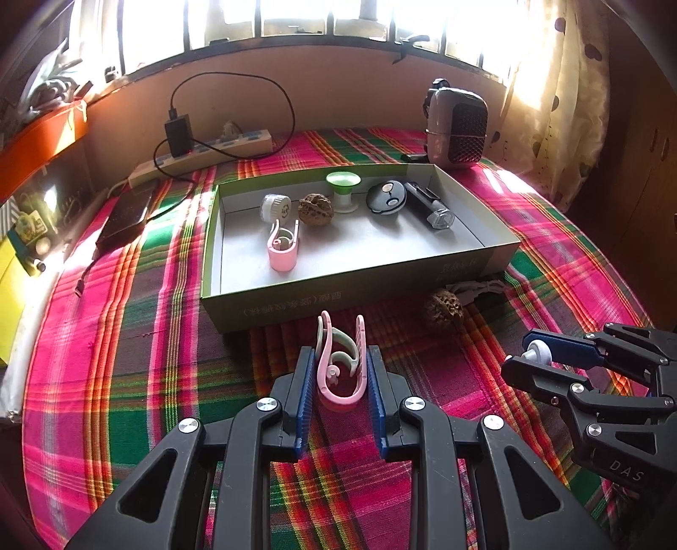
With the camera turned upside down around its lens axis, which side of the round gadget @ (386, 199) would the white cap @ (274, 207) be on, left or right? Right
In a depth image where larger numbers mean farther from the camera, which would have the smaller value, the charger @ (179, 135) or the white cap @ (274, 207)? The white cap
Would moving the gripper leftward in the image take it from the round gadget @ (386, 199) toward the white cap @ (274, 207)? Yes
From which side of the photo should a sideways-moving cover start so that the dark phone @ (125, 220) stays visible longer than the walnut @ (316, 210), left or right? Right
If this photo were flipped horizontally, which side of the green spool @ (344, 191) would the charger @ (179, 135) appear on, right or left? Right
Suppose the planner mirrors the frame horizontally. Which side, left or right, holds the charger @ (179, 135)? Right
